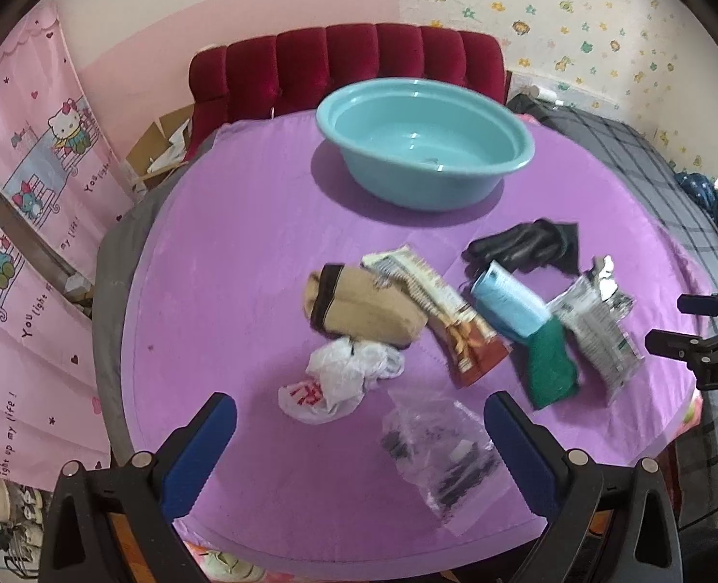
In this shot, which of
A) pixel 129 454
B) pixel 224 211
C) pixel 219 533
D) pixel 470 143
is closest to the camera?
pixel 219 533

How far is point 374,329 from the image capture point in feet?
0.73

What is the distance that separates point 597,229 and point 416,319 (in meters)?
0.34

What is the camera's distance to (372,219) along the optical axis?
0.34 meters

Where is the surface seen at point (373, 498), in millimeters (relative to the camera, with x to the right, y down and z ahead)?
(12, 160, 190)

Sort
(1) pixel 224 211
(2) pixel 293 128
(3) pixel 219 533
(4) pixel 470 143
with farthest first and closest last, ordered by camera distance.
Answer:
1. (2) pixel 293 128
2. (4) pixel 470 143
3. (1) pixel 224 211
4. (3) pixel 219 533

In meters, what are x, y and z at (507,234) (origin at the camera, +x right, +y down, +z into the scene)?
(0.159, -0.063, 0.287)

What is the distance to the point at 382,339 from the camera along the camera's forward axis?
224 mm

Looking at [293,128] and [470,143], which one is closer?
[470,143]

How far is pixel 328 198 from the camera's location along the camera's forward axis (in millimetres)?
358

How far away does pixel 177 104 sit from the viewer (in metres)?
0.93

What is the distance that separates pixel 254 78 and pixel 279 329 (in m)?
1.03

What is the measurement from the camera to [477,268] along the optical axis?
0.989 ft

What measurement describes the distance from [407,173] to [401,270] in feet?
0.31

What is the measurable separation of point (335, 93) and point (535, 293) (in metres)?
0.36

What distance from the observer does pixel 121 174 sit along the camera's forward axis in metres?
0.99

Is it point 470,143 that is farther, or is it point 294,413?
point 470,143

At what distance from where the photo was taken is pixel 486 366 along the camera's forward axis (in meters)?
0.22

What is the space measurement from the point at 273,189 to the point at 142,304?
22.1 centimetres

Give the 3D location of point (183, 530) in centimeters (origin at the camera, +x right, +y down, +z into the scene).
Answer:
(-15.3, 20.3, 16.0)

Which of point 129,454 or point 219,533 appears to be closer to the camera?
point 219,533

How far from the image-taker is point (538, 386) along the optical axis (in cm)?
21.6

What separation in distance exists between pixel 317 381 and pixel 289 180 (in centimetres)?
28.0
